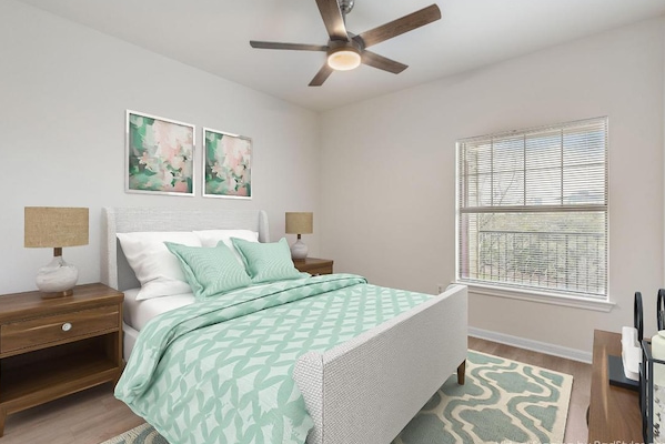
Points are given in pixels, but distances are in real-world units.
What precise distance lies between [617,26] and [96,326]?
14.3 ft

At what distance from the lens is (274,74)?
3.50 meters

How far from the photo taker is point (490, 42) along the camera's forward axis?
2.92 m

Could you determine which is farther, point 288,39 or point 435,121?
point 435,121

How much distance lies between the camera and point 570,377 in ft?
8.47

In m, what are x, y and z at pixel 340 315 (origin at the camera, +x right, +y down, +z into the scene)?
(0.04, 0.53, 1.94)

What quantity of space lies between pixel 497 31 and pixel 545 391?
2.68 m

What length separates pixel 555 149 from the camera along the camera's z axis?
121 inches

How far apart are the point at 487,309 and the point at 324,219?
229 cm

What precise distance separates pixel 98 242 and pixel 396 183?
3.01 m

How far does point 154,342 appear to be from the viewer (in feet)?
5.22

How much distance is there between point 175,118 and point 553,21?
3.23 metres

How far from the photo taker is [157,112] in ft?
9.97

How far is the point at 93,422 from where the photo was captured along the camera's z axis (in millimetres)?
1970

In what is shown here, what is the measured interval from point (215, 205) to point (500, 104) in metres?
2.98

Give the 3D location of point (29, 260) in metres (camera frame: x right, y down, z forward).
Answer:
(-2.14, 0.27, 2.36)

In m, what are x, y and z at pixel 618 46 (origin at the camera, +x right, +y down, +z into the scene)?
(2.25, -1.38, 2.75)

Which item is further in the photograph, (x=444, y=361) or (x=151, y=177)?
(x=151, y=177)

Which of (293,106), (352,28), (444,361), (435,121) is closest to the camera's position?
(444,361)

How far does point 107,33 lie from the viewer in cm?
270

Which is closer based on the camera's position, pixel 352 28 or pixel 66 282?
pixel 66 282

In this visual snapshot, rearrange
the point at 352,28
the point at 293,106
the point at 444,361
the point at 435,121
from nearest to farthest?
1. the point at 444,361
2. the point at 352,28
3. the point at 435,121
4. the point at 293,106

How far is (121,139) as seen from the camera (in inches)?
111
